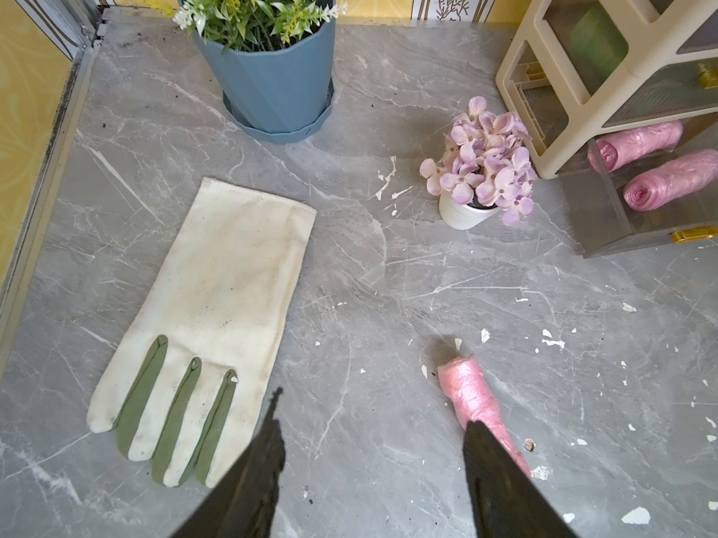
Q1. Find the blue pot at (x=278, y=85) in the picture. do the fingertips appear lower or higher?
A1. Lower.

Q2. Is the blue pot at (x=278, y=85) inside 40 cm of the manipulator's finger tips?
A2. Yes.

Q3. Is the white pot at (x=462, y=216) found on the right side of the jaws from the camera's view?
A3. Yes.

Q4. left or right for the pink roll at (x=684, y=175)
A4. Right.

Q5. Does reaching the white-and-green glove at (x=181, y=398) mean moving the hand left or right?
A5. Left.

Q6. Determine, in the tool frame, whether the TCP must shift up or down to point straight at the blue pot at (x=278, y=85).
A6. Up.

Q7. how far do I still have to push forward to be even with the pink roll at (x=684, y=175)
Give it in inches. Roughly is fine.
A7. 11 in.

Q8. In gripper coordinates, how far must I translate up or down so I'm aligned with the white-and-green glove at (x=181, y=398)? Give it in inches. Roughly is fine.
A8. 5 in down.

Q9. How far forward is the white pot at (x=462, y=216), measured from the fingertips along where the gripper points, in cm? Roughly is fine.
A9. 25 cm.

